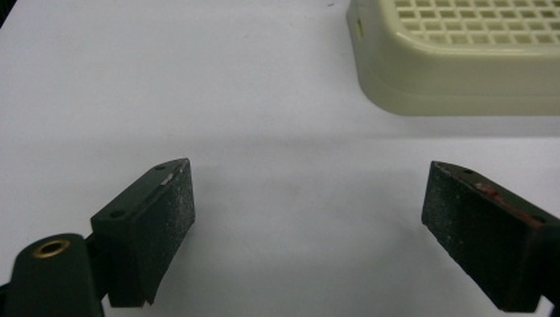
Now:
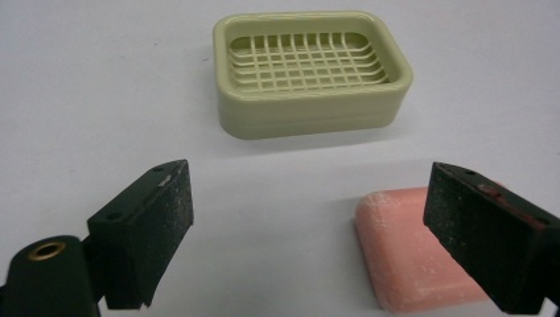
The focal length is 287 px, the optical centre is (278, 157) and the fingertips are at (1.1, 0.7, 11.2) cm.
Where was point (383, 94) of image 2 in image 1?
out of view
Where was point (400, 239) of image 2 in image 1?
out of view
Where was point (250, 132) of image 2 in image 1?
[411, 105]
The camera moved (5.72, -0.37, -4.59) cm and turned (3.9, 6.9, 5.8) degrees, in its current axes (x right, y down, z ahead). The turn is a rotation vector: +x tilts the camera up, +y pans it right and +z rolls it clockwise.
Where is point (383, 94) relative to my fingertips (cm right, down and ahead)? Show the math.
Same point in image 1: out of view, so can't triangulate
Depth by eye ≈ 16.9 cm
Right of the camera = (x - centre x) * depth / focal length = (383 - 278) * 16.9 / 287 = 6.2 cm
Down from the camera = (y - centre y) * depth / focal length = (94 - 157) * 16.9 / 287 = -3.7 cm
Offset = (right, down, depth) - fingertips = (6.2, -3.7, 16.9) - (1.1, 0.7, 11.2) = (5.1, -4.4, 5.7) cm
Would the fingertips close on that exact spot? no
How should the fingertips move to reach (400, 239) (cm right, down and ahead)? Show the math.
Same point in image 1: out of view, so can't triangulate
Depth by eye ≈ 12.6 cm
Right of the camera = (x - centre x) * depth / focal length = (400 - 278) * 12.6 / 287 = 5.4 cm
Down from the camera = (y - centre y) * depth / focal length = (239 - 157) * 12.6 / 287 = 3.6 cm
Offset = (right, down, depth) - fingertips = (5.4, 3.6, 12.6) - (1.1, 0.7, 11.2) = (4.3, 2.9, 1.4) cm
Would the fingertips close on that exact spot? no
